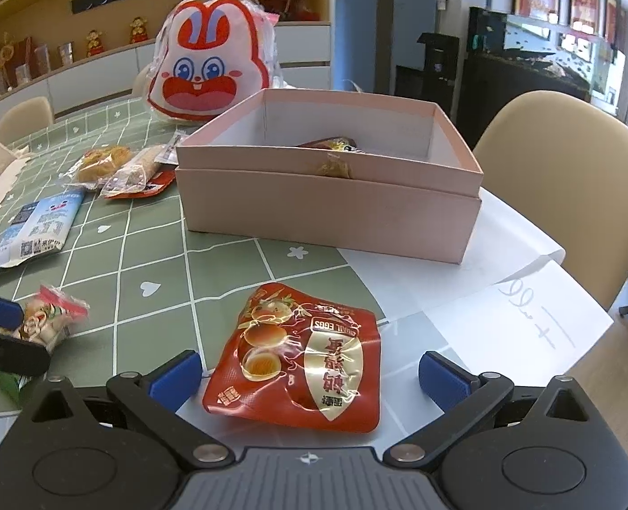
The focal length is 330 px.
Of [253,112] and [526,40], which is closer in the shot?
[253,112]

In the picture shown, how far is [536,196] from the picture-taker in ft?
1.63

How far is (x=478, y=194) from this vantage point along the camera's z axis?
183 millimetres

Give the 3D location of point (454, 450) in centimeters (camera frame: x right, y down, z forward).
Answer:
(2.7, 3.6, 5.1)

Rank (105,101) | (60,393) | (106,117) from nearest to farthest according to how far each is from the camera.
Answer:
(60,393) → (106,117) → (105,101)

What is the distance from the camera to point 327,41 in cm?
130.3

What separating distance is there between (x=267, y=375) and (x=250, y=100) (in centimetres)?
28.1

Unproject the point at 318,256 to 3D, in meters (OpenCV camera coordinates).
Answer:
(0.003, 0.001, 0.217)

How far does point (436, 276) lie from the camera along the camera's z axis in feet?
0.67

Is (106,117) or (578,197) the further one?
(106,117)

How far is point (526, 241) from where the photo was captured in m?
0.23

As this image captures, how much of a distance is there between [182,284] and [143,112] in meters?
0.57

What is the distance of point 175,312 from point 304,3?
1.67m

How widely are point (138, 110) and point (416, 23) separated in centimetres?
261.4

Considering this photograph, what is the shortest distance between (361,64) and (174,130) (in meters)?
3.06

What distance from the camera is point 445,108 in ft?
6.81

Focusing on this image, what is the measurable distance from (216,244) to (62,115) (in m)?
1.44

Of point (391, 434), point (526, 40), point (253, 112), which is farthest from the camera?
point (526, 40)

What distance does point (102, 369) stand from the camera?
0.14 metres

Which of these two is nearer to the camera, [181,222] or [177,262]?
[177,262]

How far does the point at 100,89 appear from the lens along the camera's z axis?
41.88 inches

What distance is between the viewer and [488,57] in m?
1.63

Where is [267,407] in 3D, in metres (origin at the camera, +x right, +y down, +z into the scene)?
(-0.018, 0.059, 0.119)
